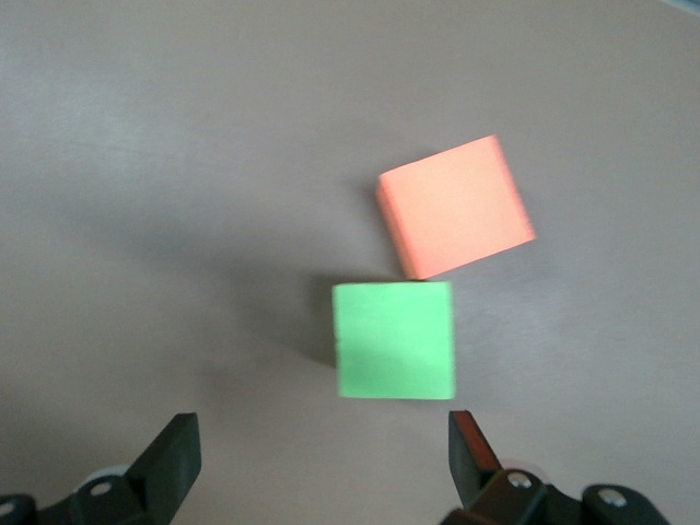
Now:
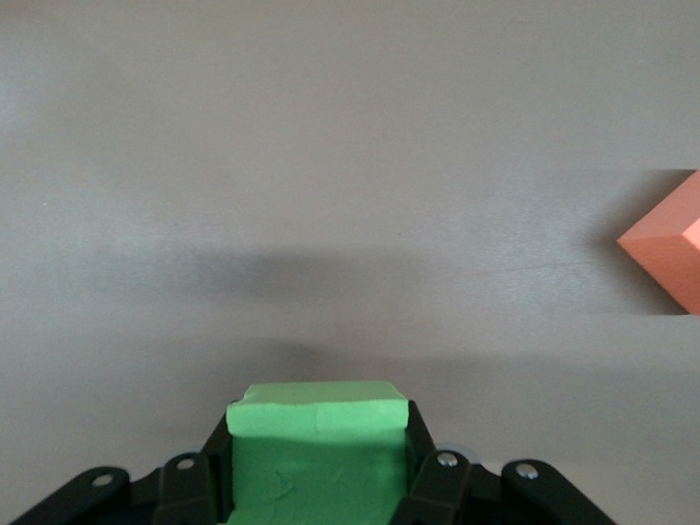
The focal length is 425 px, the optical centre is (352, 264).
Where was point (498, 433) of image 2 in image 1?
[222, 313]
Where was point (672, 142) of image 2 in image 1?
[463, 128]
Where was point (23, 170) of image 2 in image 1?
out of view
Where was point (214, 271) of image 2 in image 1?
[42, 77]
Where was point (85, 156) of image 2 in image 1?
out of view
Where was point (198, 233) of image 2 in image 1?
[41, 37]
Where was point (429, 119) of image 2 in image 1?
[280, 25]
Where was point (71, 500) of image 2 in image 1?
on the gripper
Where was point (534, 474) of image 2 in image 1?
on the gripper
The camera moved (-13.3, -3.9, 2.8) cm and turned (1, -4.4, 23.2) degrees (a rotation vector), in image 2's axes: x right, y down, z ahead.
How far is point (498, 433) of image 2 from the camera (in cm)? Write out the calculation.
Match in image 1: (222, 313)
Lens distortion: small
With the camera's turn undone = (222, 313) rotated by (-1, 4.4, -23.2) degrees = (286, 360)
Parallax in x = 286 − 498 = -212 px
Pixels from centre = 286 − 352 = -66 px
Depth = (focal length × move right − pixels from centre × move ahead) ÷ parallax = (425 × (-13.3) − (-66) × 2.8) ÷ (-212) = (-5652.5 − (-184.8)) ÷ (-212) = -5467.7 ÷ (-212) = 25.8 cm
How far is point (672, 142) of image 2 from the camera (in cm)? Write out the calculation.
Match in image 1: (463, 128)
Lens distortion: small
With the camera's turn undone = (463, 128) rotated by (-1, 4.4, -23.2) degrees = (434, 94)
Parallax in x = 434 − 672 = -238 px
Pixels from centre = 434 − 352 = 82 px
Depth = (focal length × move right − pixels from centre × move ahead) ÷ parallax = (425 × (-13.3) − 82 × 2.8) ÷ (-238) = (-5652.5 − 229.6) ÷ (-238) = -5882.1 ÷ (-238) = 24.7 cm
